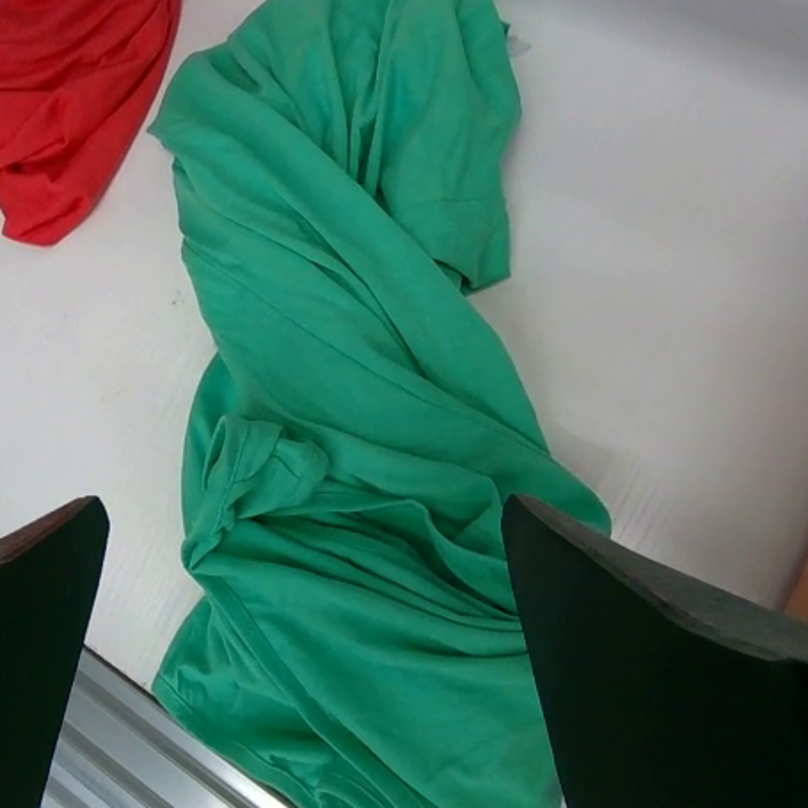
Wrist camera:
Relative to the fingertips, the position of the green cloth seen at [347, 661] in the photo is lower.
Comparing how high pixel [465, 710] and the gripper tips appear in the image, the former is lower.
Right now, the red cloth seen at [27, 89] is 16 inches from the gripper tips.
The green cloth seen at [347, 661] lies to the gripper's right.
